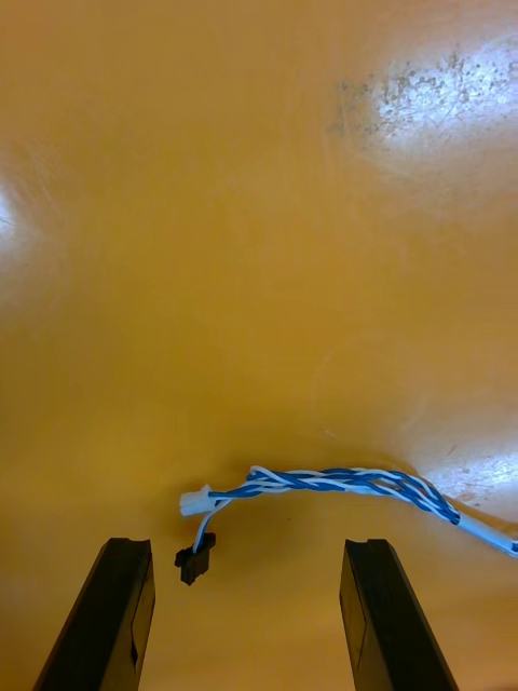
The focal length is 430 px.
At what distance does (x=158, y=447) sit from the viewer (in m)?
0.117

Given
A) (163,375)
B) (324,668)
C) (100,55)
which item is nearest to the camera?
(100,55)

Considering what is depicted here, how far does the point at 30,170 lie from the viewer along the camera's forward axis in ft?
0.310

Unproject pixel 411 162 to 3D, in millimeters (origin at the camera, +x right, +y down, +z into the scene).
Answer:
(38, -42, 98)

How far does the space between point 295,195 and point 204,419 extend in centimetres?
6.1

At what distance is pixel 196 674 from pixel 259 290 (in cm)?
13.4

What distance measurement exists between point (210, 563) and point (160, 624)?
3.0 cm

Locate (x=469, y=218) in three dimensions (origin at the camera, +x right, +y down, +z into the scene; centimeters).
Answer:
(5.4, -3.1, 10.3)

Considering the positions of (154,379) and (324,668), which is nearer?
(154,379)

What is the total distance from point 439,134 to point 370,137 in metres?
0.016

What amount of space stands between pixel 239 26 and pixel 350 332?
73 mm

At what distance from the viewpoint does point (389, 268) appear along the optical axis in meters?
0.106

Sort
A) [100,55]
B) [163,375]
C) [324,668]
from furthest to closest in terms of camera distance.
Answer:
[324,668]
[163,375]
[100,55]

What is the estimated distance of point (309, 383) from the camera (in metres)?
0.114

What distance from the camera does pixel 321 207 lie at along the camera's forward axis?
0.100 metres

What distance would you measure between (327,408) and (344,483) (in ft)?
0.075

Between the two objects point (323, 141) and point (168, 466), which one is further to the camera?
point (168, 466)

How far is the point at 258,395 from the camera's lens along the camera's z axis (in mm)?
114

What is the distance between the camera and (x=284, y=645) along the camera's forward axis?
14.2cm

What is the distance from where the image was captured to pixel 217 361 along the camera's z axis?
0.362 ft

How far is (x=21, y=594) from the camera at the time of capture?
13.0cm

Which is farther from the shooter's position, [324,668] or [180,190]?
[324,668]

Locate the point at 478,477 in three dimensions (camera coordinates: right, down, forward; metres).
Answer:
(0.068, 0.040, 0.126)
